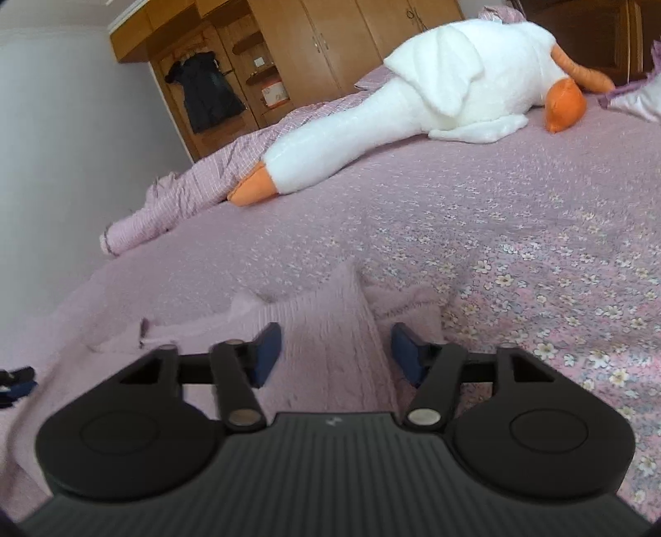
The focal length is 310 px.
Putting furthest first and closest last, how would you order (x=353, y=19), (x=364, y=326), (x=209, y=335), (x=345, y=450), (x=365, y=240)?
(x=353, y=19) > (x=365, y=240) > (x=209, y=335) > (x=364, y=326) > (x=345, y=450)

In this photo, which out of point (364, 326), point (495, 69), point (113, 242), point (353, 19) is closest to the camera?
point (364, 326)

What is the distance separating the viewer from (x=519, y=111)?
1.811 feet

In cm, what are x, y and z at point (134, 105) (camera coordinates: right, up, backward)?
(-212.4, 159.8, -242.5)

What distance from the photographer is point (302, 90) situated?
234.1 centimetres

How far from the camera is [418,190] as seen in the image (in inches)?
14.28

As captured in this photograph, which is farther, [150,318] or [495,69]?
[495,69]

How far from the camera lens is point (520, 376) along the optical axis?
0.241 ft

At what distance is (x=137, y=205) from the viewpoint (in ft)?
7.78

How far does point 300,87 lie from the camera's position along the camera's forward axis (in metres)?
2.33

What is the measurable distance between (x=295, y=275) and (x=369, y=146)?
43.9cm

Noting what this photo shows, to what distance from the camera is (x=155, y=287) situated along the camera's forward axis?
40.7 cm

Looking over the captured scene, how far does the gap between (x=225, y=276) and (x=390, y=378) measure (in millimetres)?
267

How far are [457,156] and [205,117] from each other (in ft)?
10.30

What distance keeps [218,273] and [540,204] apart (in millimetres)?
361

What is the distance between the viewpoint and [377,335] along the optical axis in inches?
6.10

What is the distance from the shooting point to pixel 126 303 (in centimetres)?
40.1

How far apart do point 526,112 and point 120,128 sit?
124.59 inches

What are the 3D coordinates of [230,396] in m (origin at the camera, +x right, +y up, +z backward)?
(-0.025, -0.032, -0.064)

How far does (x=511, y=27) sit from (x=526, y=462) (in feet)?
2.88

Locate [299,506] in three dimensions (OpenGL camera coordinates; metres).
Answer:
(-0.006, -0.038, -0.036)

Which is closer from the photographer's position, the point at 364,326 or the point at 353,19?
the point at 364,326

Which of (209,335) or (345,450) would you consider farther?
(209,335)
